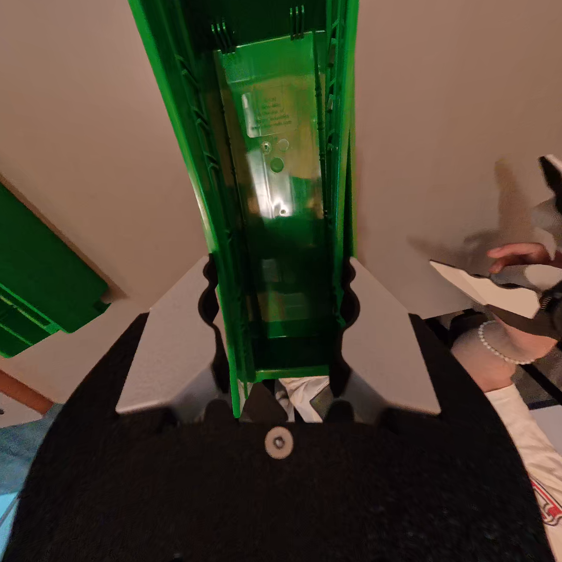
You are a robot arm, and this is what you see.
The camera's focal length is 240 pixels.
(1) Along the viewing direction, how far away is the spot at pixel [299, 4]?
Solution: 13.6 cm or so.
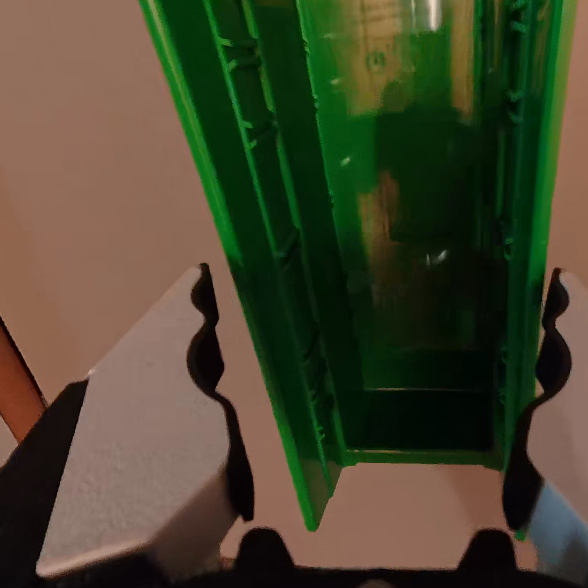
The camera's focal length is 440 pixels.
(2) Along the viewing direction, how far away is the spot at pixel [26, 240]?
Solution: 30.7 cm or so.
